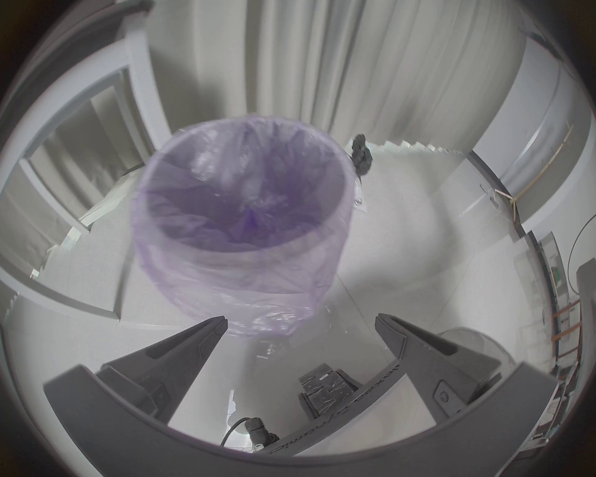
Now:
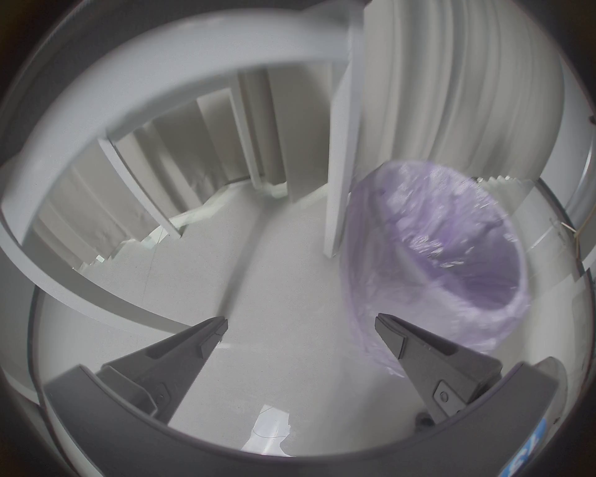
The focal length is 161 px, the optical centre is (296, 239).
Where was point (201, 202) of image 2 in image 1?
[102, 195]
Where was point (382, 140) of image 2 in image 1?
[262, 107]
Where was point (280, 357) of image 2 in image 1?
[162, 327]
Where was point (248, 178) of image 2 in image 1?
[145, 163]
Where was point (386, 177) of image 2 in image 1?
[186, 140]
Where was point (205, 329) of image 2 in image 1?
on the gripper
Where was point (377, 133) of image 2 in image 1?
[241, 99]
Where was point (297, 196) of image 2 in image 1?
hidden
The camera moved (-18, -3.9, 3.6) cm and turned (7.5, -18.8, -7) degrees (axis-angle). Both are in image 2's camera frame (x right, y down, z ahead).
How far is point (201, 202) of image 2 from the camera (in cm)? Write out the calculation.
Match in image 1: (102, 195)
Lens distortion: too large to triangulate
Depth by eye ~ 51.0 cm
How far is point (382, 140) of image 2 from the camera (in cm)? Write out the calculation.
Match in image 1: (262, 107)
Lens distortion: too large to triangulate
Depth by eye ~ 40.4 cm
